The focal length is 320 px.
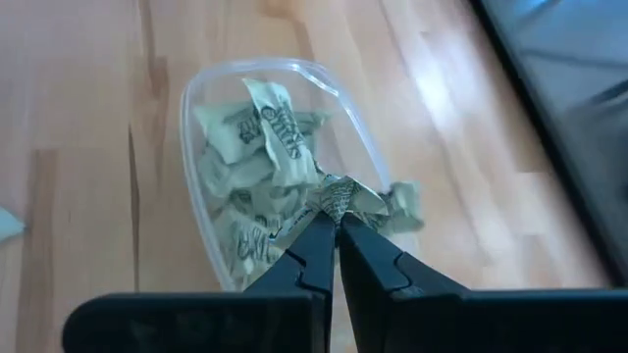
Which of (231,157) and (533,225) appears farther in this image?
(533,225)

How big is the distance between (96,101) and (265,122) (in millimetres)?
104

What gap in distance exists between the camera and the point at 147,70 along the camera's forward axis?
0.196m

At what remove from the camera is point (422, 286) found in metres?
0.061

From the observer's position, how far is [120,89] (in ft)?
0.607

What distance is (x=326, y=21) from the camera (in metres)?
0.275

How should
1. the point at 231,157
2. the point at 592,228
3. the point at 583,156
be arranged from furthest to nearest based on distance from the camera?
the point at 583,156 > the point at 592,228 > the point at 231,157

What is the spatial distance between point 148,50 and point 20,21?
6.6 centimetres

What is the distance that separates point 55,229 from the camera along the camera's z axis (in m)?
0.148

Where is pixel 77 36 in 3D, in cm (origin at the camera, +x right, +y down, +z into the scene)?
(-14.0, -8.3, 18.8)

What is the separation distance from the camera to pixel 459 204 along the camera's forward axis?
0.247m

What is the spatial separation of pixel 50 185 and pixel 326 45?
0.209 meters

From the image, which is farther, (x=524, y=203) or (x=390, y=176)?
(x=524, y=203)

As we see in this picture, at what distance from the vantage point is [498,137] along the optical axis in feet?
0.977

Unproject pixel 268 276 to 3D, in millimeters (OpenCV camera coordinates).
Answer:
(-9, 20, 63)

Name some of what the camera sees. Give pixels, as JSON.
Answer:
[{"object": "tub", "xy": [194, 108]}]

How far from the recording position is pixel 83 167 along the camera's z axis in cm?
16.2

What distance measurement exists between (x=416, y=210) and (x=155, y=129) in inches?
5.91
